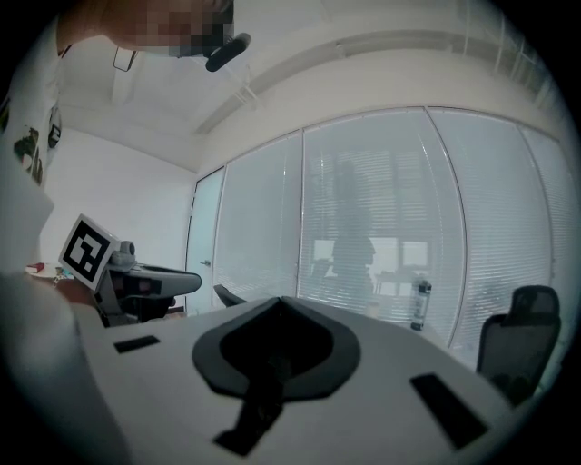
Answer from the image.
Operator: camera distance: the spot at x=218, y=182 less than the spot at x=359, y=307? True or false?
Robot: false
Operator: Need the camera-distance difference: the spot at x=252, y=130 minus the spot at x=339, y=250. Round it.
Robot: 0.7 meters
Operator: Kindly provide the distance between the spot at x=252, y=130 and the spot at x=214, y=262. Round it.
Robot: 1.7 meters
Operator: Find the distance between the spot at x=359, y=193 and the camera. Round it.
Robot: 0.8 meters
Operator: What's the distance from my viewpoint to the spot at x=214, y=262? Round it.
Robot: 1.5 meters
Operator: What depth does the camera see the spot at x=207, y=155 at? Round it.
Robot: 2.1 meters
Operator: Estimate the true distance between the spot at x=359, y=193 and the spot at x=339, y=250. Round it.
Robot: 0.4 meters
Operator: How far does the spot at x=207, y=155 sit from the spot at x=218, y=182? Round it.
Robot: 0.9 meters
